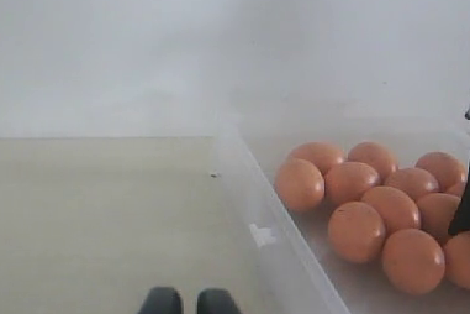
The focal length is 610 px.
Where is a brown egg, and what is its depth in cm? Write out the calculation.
Position in the image: (413, 258)
Edges: (413, 229), (413, 293)
Apparent size = 293 - 229 = 64 px
Real size: about 4.3 cm
Depth = focal length * real size / apparent size = 610 * 4.3 / 64 = 41.0 cm
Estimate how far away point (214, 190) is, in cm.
57.3
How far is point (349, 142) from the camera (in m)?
0.58
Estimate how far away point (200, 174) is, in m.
0.60
